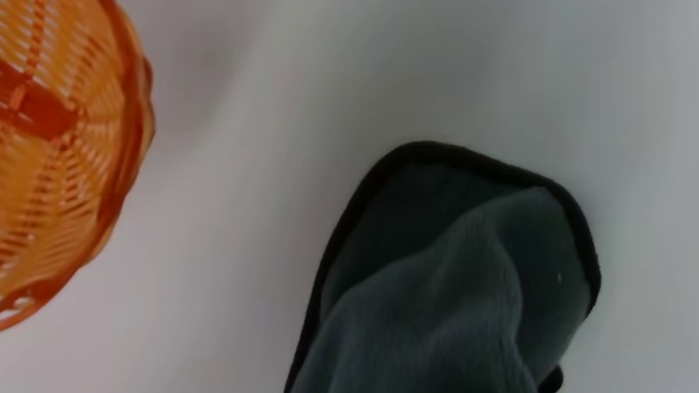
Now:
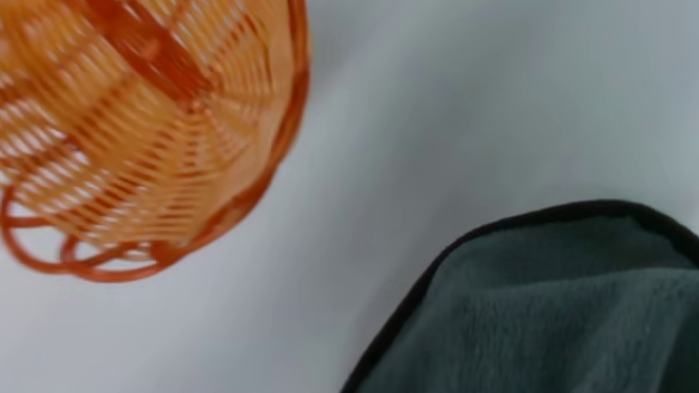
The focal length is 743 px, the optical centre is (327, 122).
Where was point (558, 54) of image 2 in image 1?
[453, 21]
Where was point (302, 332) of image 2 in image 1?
[269, 349]
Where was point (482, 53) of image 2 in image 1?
[380, 36]
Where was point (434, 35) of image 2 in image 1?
[330, 29]
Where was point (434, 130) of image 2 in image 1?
[351, 122]
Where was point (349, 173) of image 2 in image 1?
[279, 183]
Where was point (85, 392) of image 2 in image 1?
out of view
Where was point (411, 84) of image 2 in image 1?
[319, 82]
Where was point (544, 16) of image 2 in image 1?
out of view
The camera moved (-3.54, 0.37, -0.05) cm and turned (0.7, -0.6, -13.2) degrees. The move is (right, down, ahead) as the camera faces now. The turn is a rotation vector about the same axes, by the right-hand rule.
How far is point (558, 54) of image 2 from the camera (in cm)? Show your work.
Match in image 1: (453, 21)
Lens distortion: small
Corrected for the turn = (453, 21) rotated by (-0.7, 0.6, 13.2) degrees = (480, 62)
Disparity in x = 480 - 558 = -78 px
Pixels from centre = 480 - 327 = 153 px
Depth = (focal length * move right - pixels from centre * move ahead) / disparity = (743 * (-3.54) - 153 * (-0.05)) / (-78) = (-2630.22 - (-7.65)) / (-78) = -2622.57 / (-78) = 33.6 cm
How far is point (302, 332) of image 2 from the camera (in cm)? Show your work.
Match in image 1: (269, 349)
Lens distortion: small
Corrected for the turn = (269, 349) rotated by (-0.7, 0.6, 13.2) degrees = (225, 340)
Disparity in x = 225 - 302 = -77 px
Pixels from centre = 225 - 327 = -102 px
Depth = (focal length * move right - pixels from centre * move ahead) / disparity = (743 * (-3.54) - (-102) * (-0.05)) / (-77) = (-2630.22 - 5.1) / (-77) = -2635.32 / (-77) = 34.2 cm
